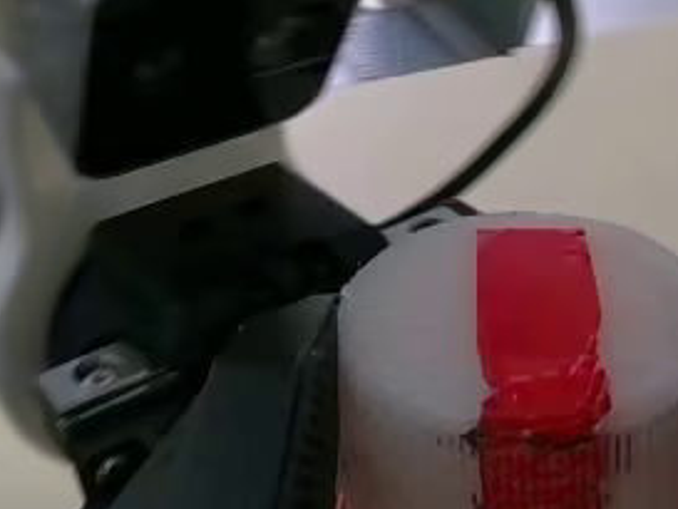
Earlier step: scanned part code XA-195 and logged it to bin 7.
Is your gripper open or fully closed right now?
It isn't fully closed, as the visible jaw is up against the side of a wide round object.
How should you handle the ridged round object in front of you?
Grip it firmly around its ridged side, keeping clear of the tape so it doesn't peel.
Farther one, the spot at column 78, row 400 or the whitish cap at column 527, row 376?
spot at column 78, row 400
Can you tell how far the spot at column 381, row 420 is from the camera (centimetres)? Round it. Just the number.
9
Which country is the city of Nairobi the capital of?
Nairobi is the capital of Kenya.
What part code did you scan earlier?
XA-195
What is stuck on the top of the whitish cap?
A strip of red tape
